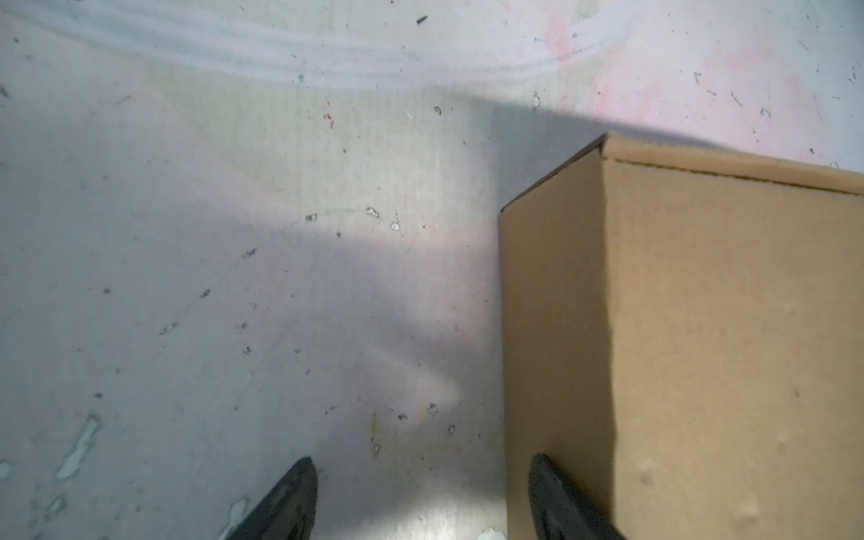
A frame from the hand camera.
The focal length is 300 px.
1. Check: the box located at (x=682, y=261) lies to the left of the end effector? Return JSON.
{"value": false}
